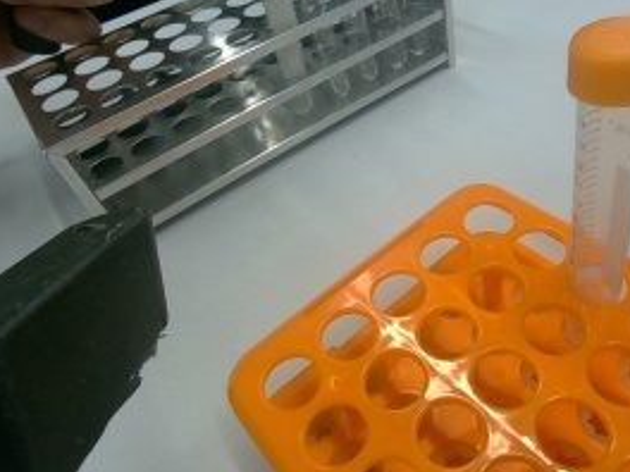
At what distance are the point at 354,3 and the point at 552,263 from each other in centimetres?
19.2

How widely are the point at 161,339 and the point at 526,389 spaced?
0.169 meters

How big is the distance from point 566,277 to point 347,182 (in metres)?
0.154

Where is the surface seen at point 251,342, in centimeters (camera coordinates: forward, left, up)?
(23.4, 2.7, -4.6)

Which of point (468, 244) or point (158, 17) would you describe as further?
point (158, 17)

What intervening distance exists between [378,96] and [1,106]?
32.5 centimetres

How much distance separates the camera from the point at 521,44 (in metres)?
0.346

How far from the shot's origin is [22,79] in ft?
0.992

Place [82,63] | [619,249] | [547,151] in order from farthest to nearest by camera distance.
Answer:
[82,63], [547,151], [619,249]

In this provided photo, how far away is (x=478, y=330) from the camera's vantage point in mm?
154

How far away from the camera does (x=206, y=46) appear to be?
0.280m

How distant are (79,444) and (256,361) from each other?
0.329 ft

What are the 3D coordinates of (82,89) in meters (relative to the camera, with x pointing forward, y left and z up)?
(0.276, 0.116, 0.074)

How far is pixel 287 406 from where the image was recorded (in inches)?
6.53

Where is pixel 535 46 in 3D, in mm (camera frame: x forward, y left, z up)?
(341, -153, 132)

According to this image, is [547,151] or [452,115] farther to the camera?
[452,115]

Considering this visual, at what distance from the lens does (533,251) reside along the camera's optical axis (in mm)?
169

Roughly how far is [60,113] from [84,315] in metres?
0.225

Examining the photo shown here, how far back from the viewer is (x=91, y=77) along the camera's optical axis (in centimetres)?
28.4

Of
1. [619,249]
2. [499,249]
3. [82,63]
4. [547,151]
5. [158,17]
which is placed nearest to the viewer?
[619,249]

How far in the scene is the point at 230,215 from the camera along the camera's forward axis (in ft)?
0.968

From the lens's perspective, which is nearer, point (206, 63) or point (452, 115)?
point (206, 63)

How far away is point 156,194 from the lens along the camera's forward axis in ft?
0.959
